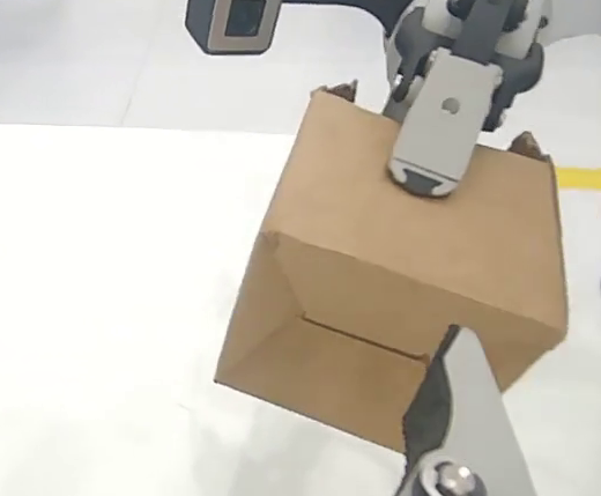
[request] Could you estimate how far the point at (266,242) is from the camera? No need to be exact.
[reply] Close to 0.16m.
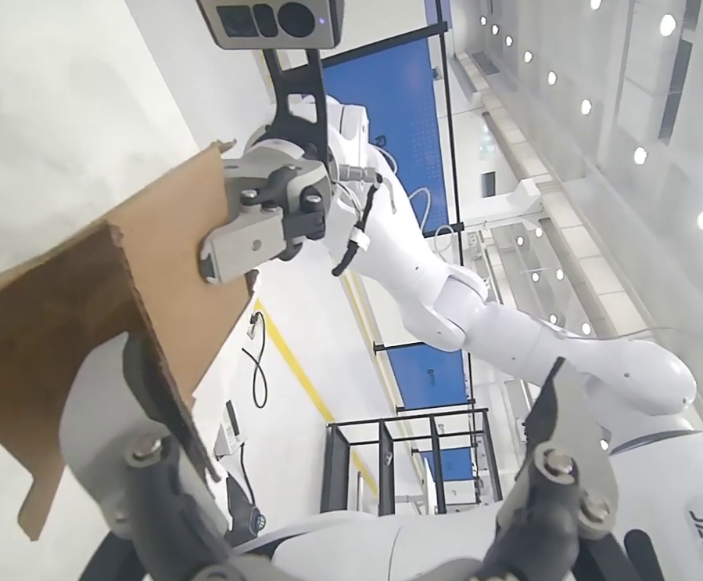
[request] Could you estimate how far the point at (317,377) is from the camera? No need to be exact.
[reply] Close to 2.56m.
